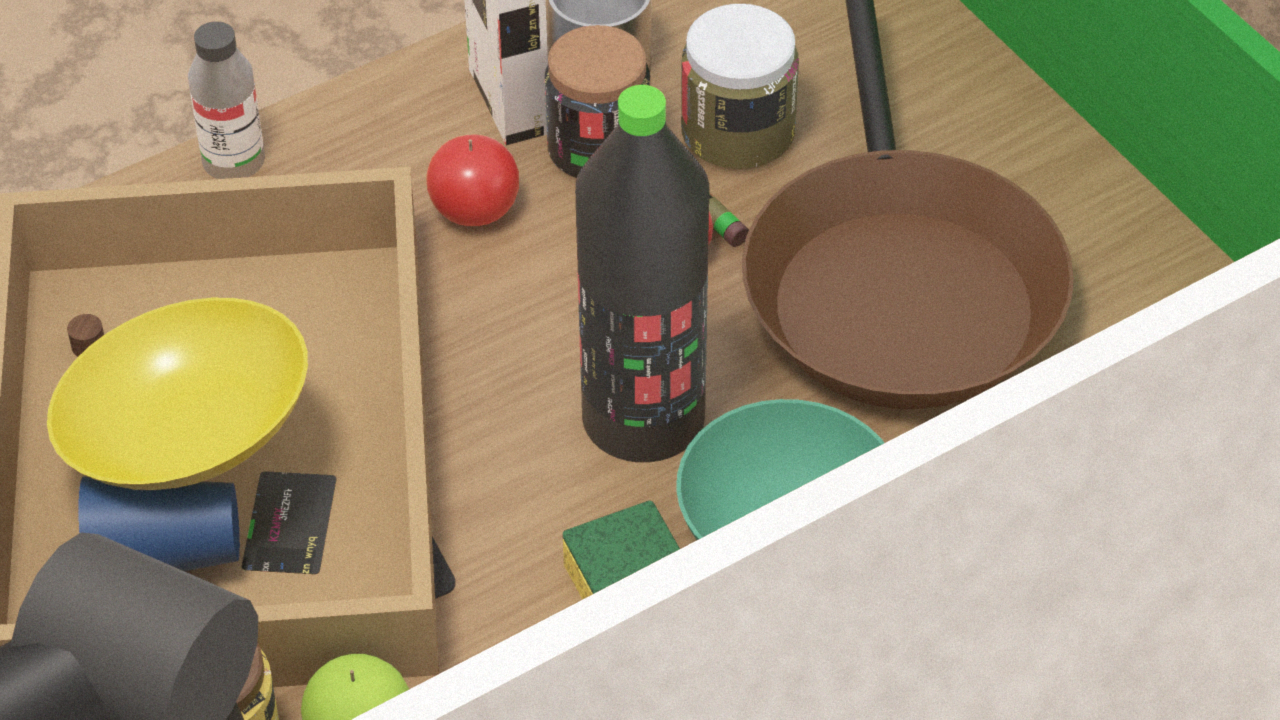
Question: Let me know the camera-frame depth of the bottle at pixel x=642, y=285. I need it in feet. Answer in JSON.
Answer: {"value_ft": 6.3}

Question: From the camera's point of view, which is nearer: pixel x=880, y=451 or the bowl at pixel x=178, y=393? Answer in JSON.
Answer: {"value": "pixel x=880, y=451"}

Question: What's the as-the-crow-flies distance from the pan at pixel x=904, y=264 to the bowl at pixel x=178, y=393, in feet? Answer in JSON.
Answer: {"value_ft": 1.8}

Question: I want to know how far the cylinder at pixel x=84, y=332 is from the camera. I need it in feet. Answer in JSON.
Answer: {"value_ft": 7.0}

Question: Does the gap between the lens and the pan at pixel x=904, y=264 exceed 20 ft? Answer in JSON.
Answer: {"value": false}

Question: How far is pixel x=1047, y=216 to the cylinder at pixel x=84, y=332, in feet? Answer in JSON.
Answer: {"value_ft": 2.3}

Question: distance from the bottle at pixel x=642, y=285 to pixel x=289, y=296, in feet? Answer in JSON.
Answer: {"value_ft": 1.2}

